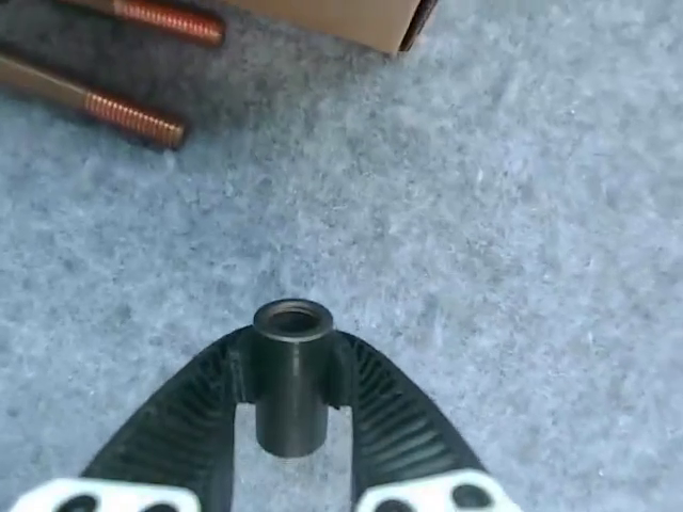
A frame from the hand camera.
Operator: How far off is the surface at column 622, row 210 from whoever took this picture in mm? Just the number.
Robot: 155
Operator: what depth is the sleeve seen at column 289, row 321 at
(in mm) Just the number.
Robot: 121
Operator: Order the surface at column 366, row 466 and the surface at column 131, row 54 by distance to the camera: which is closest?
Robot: surface at column 366, row 466
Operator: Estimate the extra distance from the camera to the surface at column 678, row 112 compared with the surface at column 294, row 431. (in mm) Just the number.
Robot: 35
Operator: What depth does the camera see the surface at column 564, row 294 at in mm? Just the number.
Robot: 156
